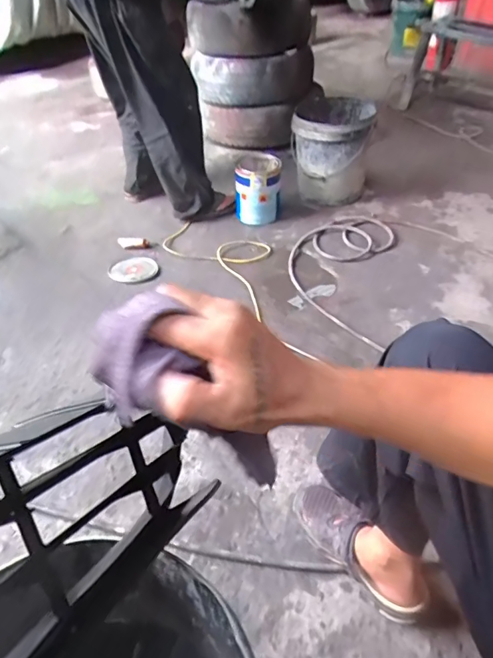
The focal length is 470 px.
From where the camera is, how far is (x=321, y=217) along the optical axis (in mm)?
1719

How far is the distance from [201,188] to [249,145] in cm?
63.1

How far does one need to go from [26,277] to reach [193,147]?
0.697m

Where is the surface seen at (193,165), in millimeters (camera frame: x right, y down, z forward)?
(-180, -549, 1574)

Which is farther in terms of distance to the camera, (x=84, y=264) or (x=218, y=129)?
(x=218, y=129)

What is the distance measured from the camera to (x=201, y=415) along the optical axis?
0.973 ft

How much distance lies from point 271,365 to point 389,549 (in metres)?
0.521

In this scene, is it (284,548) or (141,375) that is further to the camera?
(284,548)

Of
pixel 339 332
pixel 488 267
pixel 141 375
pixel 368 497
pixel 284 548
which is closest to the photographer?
pixel 141 375

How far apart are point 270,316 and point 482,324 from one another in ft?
1.889

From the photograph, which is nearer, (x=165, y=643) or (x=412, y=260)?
(x=165, y=643)

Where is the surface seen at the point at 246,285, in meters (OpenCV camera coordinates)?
(-0.001, -0.139, 1.493)

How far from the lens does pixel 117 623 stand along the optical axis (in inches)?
21.78

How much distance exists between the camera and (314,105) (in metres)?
1.809

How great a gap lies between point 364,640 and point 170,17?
2.811m

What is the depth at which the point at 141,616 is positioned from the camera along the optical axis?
560 millimetres

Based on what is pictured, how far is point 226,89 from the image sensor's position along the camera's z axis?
77.17 inches

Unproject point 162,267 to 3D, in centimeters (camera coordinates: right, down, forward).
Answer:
(-27.4, -20.0, 152.1)

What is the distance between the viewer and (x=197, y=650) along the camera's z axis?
1.833ft

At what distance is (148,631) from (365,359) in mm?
822

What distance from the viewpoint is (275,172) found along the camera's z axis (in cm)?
159.1

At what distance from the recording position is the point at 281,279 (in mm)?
1467

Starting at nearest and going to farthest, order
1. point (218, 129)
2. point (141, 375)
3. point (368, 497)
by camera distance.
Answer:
point (141, 375), point (368, 497), point (218, 129)
